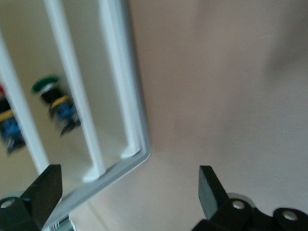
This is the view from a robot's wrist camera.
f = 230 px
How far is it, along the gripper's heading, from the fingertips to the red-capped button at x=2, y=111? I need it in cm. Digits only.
11
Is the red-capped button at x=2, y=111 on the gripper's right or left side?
left
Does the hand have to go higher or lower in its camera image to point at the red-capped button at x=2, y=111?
up
